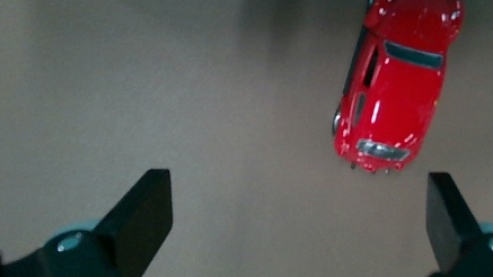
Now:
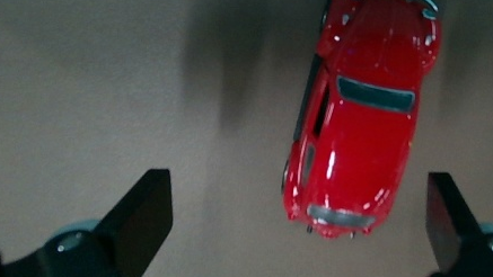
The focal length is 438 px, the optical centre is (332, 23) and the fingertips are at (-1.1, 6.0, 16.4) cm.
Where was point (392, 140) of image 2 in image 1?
[424, 90]
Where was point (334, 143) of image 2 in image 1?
[380, 91]
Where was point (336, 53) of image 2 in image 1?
[383, 23]
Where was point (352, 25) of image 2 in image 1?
[396, 2]
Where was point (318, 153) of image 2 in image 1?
[367, 99]
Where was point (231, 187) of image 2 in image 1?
[286, 129]
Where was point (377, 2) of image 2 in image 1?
out of view
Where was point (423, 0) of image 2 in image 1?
out of view
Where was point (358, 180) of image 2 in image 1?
[397, 122]
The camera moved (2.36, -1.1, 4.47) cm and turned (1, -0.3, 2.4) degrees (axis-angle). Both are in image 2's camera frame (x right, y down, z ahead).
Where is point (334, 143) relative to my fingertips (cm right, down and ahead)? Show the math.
Match in image 1: (380, 91)
Lens distortion: small
With the camera's turn undone = (380, 91) rotated by (-1, 0.3, -2.4) degrees = (385, 97)
Disparity in x = 385 - 334 = 51 px
Pixels from centre = 385 - 332 = 53 px
Depth = (focal length · move right - pixels from centre · move ahead) / disparity = (438 · 2.36 - 53 · 4.47) / 51 = (1033.68 - 236.91) / 51 = 796.77 / 51 = 15.6 cm
Right of the camera = (x - centre x) · depth / focal length = (334 - 332) · 15.6 / 438 = 0.1 cm
Down from the camera = (y - centre y) · depth / focal length = (143 - 23) · 15.6 / 438 = 4.3 cm
Offset = (right, down, depth) - fingertips = (0.1, 4.3, 15.6) - (-1.1, 6.0, 16.4) = (1.2, -1.7, -0.8) cm
Would the fingertips close on that exact spot? maybe
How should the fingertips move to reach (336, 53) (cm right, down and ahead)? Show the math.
Match in image 1: (383, 23)
Lens distortion: small
With the camera's turn undone = (383, 23) rotated by (-1, 0.3, -2.4) degrees = (385, 28)
Disparity in x = 385 - 336 = 49 px
Pixels from centre = 385 - 332 = 53 px
Depth = (focal length · move right - pixels from centre · move ahead) / disparity = (438 · 2.36 - 53 · 4.47) / 49 = (1033.68 - 236.91) / 49 = 796.77 / 49 = 16.3 cm
Right of the camera = (x - centre x) · depth / focal length = (336 - 332) · 16.3 / 438 = 0.1 cm
Down from the camera = (y - centre y) · depth / focal length = (53 - 23) · 16.3 / 438 = 1.1 cm
Offset = (right, down, depth) - fingertips = (0.1, 1.1, 16.3) - (-1.1, 6.0, 16.4) = (1.2, -4.9, -0.1) cm
Would the fingertips close on that exact spot? no
